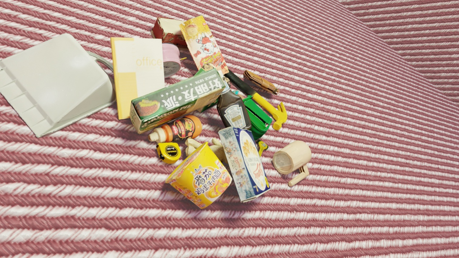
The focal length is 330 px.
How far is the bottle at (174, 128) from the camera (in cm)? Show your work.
Opposite edges: (148, 136), (202, 126)
Physical size ≈ 14.6 cm
Size in pixels = √((202 − 148)² + (136 − 126)²) = 55 px
Depth = focal length × physical size / size in pixels = 330 × 14.6 / 55 = 87.6 cm
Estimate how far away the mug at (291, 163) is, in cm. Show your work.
Opposite edges: (277, 170), (310, 148)
Physical size ≈ 12.7 cm
Size in pixels = √((310 − 277)² + (170 − 148)²) = 40 px
Depth = focal length × physical size / size in pixels = 330 × 12.7 / 40 = 104.8 cm
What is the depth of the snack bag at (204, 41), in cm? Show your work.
Opposite edges: (196, 16), (223, 74)
Physical size ≈ 21.4 cm
Size in pixels = √((223 − 196)² + (74 − 16)²) = 64 px
Depth = focal length × physical size / size in pixels = 330 × 21.4 / 64 = 110.3 cm
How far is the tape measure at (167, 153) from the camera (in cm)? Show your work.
Opposite edges: (157, 152), (181, 152)
Physical size ≈ 6.1 cm
Size in pixels = 181 − 157 = 24 px
Depth = focal length × physical size / size in pixels = 330 × 6.1 / 24 = 83.9 cm
